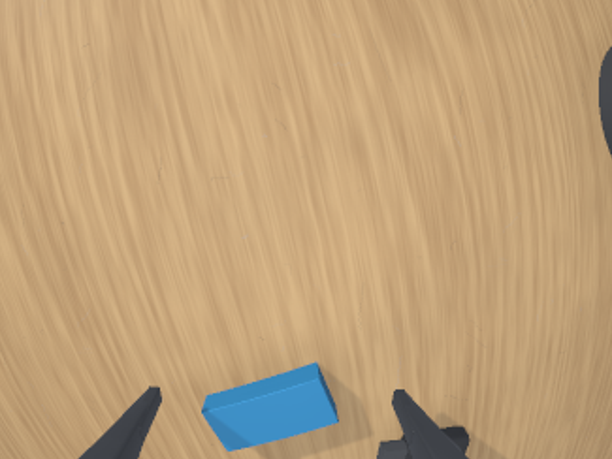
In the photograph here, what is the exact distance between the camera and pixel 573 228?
0.513 feet

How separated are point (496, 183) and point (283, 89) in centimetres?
10.3

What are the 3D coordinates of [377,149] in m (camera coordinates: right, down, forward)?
(0.030, -0.033, 0.145)

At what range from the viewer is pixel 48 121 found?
0.133 m

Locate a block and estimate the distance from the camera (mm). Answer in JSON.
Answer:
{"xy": [272, 409], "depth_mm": 149}

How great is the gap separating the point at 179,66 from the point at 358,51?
7.4cm

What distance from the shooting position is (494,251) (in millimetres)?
156

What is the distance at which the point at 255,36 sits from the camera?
0.133 meters

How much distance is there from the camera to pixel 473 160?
0.483 ft

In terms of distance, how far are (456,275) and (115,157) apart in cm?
16.2

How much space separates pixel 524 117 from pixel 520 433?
7.65 inches

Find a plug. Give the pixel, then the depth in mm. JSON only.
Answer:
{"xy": [400, 456], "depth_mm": 162}

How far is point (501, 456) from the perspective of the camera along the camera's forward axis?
0.186 meters

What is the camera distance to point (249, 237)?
14.9cm

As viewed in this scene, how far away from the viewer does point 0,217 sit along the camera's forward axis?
0.457 feet

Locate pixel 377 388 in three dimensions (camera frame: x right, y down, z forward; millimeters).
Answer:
(37, 79, 167)
